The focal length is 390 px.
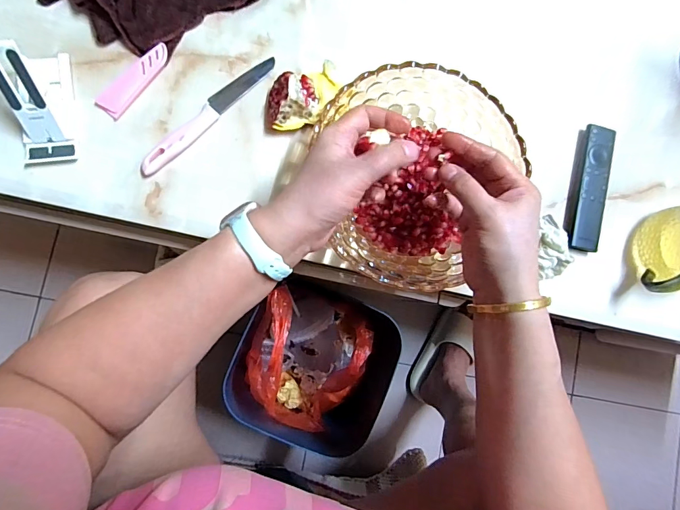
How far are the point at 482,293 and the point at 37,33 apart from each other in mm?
543

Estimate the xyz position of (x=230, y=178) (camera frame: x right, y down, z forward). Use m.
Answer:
(-0.123, -0.086, 0.441)

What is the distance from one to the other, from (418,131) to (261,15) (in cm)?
23.0

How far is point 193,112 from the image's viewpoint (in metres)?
0.444

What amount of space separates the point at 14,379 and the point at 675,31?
0.801 metres

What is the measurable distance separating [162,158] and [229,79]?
0.119m

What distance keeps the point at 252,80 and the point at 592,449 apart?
4.203ft

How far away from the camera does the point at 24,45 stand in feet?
1.416

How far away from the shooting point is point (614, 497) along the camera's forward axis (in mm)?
1029

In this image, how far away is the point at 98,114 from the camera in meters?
0.434

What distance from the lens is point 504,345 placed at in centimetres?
31.2

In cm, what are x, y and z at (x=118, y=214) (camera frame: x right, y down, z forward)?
(-24.1, -4.4, 42.8)

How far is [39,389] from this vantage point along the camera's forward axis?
25.1 cm

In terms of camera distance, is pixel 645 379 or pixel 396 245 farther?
pixel 645 379

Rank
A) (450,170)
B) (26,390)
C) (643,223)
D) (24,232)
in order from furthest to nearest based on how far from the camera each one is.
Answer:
(24,232) → (643,223) → (450,170) → (26,390)

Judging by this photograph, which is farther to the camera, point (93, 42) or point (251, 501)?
point (93, 42)

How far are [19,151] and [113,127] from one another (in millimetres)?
97

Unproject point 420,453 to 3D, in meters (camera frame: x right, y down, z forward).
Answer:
(0.157, 0.387, 0.742)

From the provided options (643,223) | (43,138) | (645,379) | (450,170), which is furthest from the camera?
(645,379)

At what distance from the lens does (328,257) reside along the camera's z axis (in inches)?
17.54

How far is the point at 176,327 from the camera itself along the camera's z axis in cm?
28.6

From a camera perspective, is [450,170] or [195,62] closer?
[450,170]

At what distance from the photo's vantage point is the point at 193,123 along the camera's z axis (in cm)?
43.6
